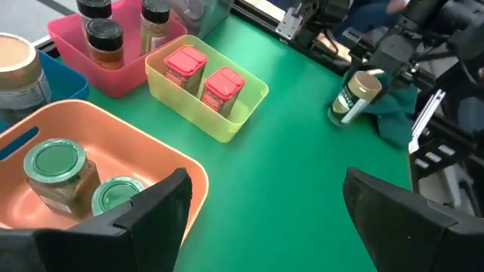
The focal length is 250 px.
end effector approach offset of the yellow plastic tub seen at (221, 127) - 279 millimeters
side offset from the jaws to the yellow plastic tub seen at (221, 127) - 48 millimeters to the left
